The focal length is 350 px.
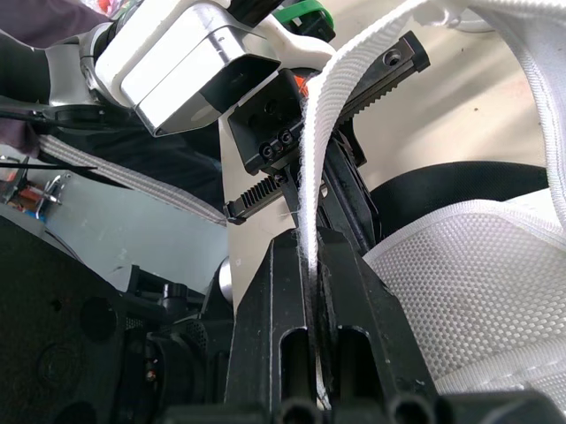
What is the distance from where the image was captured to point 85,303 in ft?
0.744

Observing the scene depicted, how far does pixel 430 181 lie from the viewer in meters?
0.157

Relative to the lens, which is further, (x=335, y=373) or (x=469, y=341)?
(x=469, y=341)

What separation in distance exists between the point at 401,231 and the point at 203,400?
0.824ft

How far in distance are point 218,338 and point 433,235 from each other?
26.2cm

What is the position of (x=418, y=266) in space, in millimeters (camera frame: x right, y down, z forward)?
(44, 16, 113)

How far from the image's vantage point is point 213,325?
1.107ft

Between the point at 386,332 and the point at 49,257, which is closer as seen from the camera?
the point at 386,332

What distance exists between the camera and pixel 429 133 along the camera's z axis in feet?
0.612

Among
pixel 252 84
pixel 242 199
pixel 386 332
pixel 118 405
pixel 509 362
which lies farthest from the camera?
pixel 118 405

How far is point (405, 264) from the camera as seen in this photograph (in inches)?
4.64

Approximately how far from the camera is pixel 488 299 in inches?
3.58

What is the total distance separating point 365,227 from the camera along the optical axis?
127mm

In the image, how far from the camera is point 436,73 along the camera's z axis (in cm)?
19.9

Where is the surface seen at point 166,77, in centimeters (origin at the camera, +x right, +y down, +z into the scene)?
(-3.2, -3.8, 9.4)

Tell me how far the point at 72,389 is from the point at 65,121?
186mm

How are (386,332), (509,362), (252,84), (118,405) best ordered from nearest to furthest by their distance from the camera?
(386,332) < (509,362) < (252,84) < (118,405)

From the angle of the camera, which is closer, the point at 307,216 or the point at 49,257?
the point at 307,216

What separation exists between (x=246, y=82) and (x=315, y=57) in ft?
0.156

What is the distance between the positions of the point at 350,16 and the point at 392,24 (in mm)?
229

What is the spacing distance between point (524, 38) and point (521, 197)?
0.056m

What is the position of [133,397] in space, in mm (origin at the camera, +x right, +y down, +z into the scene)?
(-111, 133, 254)

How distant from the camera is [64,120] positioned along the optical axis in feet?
0.838
